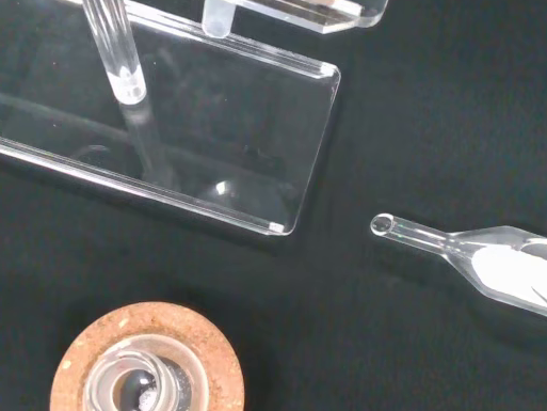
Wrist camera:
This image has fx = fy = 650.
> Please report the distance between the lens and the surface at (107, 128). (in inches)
The surface at (107, 128) sits about 12.9 in away.
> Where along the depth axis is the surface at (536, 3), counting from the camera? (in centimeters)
Estimated at 36.6 cm.
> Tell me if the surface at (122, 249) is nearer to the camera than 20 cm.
no
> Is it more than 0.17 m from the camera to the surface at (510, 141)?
yes
